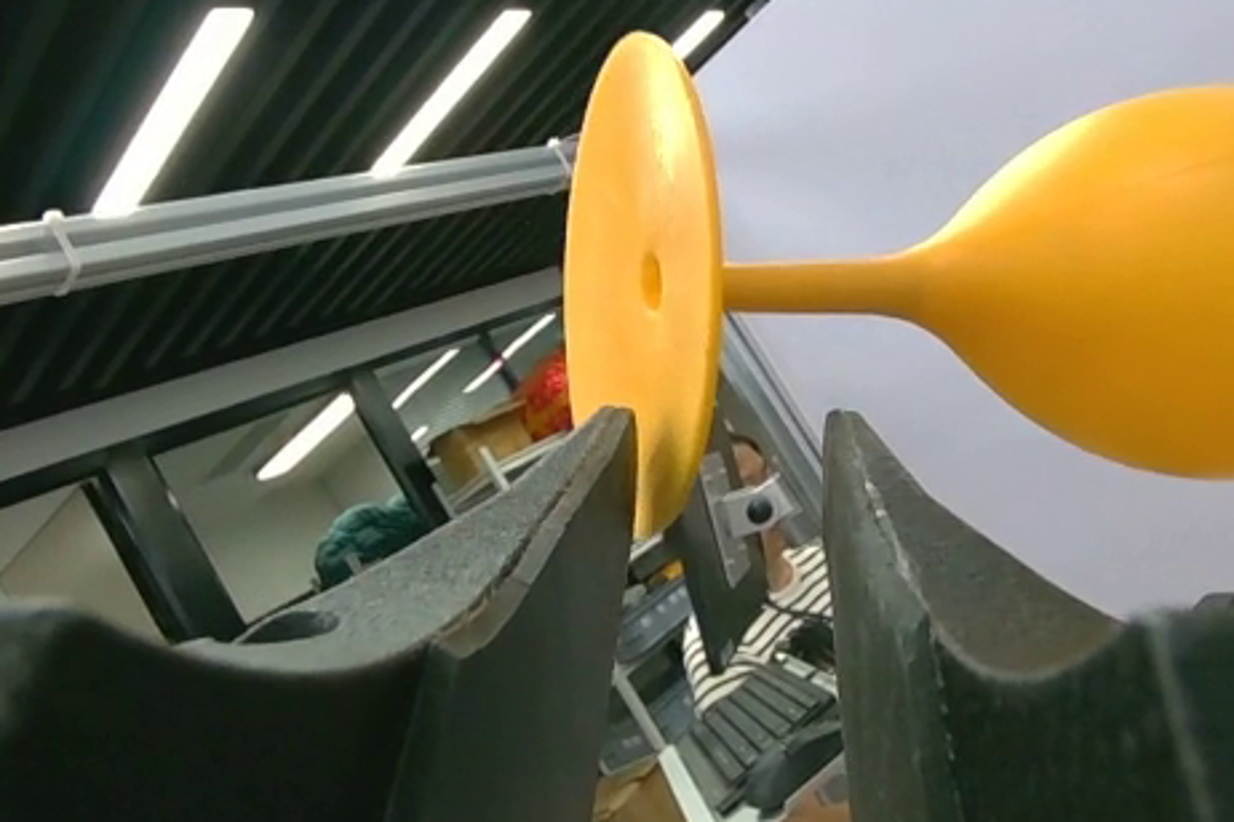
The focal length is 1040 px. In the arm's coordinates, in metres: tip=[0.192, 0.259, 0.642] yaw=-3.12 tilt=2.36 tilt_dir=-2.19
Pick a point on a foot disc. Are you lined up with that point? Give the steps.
Foot disc: at (642, 294)
Where the gripper would land, going straight down: (727, 436)
Offset right in the picture: about -0.001 m
Offset up in the picture: about 0.009 m
Picture right, in the arm's axes = (cos(yaw), sin(yaw)) = (cos(-3.12), sin(-3.12)) = (-1.000, -0.022)
Picture up, in the arm's axes = (-sin(yaw), cos(yaw)) = (0.022, -1.000)
Move = offset right * picture right + offset up * picture up = -0.001 * (-1.000, -0.022) + 0.009 * (0.022, -1.000) = (0.001, -0.009) m
New position = tip + move = (0.192, 0.259) + (0.001, -0.009) = (0.193, 0.250) m
Distance to move = sqrt(0.001^2 + (-0.009)^2) = 0.009 m
Lined up (within 0.02 m)? 0.009 < 0.02, so yes
